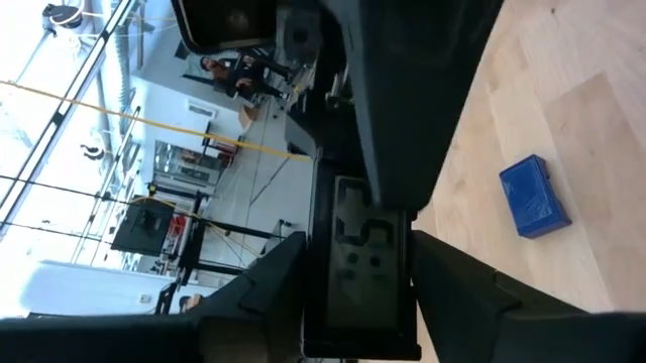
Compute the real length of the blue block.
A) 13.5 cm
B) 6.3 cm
B)
